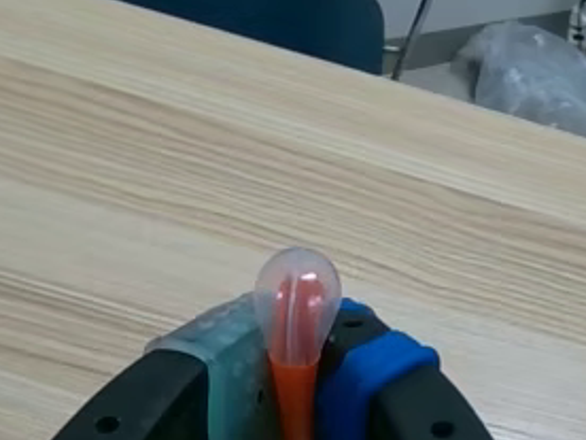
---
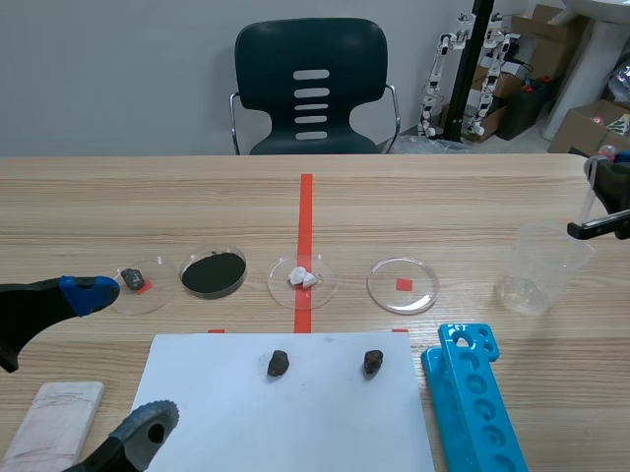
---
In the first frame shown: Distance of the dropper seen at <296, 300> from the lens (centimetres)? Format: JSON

{"estimate_cm": 10.9}

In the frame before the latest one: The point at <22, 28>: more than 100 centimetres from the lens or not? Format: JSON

{"estimate": false}

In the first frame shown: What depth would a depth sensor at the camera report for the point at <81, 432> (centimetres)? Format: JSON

{"estimate_cm": 8.8}

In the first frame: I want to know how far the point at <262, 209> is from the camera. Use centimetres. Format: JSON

{"estimate_cm": 40.3}

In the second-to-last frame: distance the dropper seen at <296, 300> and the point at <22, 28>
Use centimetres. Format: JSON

{"estimate_cm": 39.8}

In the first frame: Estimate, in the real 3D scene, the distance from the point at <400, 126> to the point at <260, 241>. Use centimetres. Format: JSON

{"estimate_cm": 11.6}

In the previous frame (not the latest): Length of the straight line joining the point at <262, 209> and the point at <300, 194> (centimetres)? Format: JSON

{"estimate_cm": 2.2}

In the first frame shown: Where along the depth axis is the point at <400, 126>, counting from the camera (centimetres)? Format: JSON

{"estimate_cm": 45.7}

